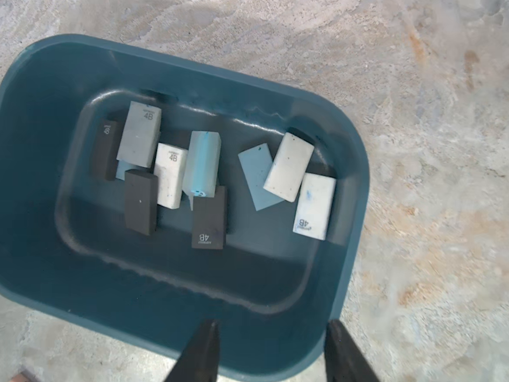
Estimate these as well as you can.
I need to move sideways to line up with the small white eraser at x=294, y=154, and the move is 1.3cm to the right.
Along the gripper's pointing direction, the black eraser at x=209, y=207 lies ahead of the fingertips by 12.3cm.
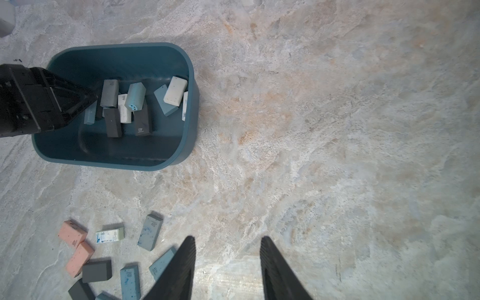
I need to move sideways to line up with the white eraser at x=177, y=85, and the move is 8.6cm to the left.
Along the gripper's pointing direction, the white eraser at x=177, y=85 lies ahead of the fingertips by 22.3cm.
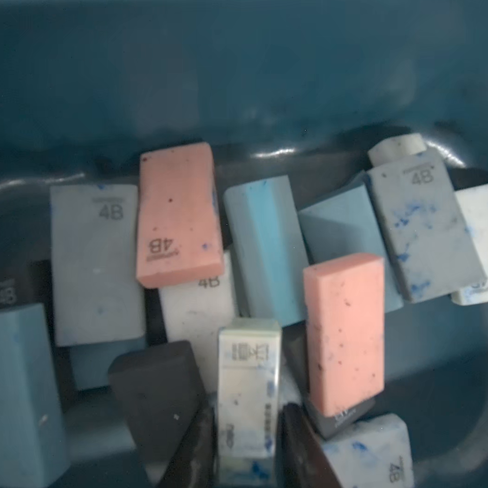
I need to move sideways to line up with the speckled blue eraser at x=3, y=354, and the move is 6.5cm to the left.
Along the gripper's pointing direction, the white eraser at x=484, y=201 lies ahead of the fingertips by 5.6cm.
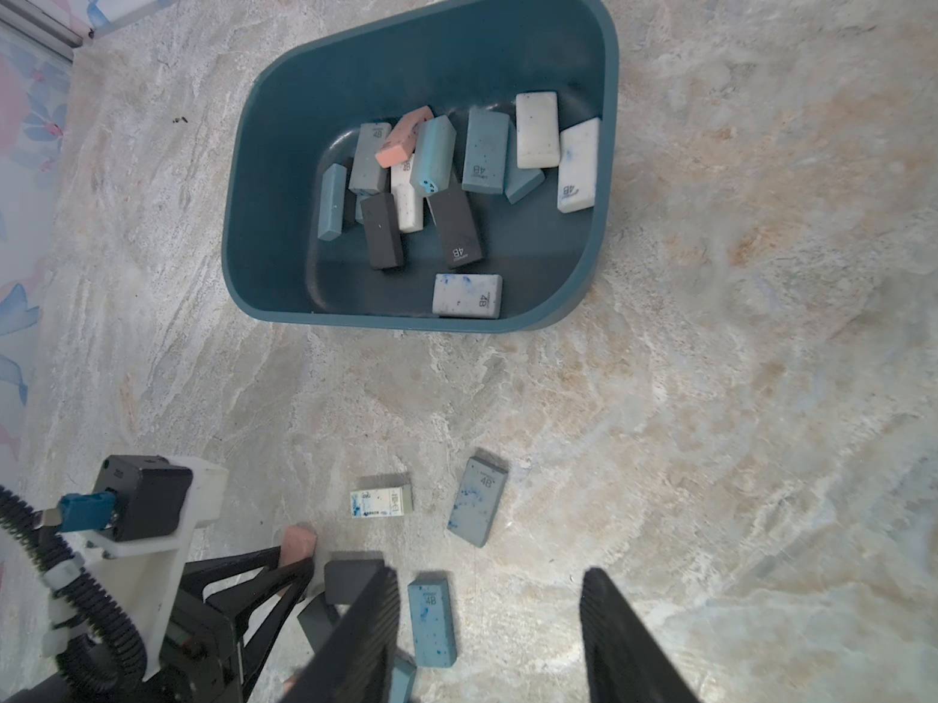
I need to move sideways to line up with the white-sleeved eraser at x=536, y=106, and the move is 2.4cm to the right.
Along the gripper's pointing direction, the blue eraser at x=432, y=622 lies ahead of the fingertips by 9.2cm.
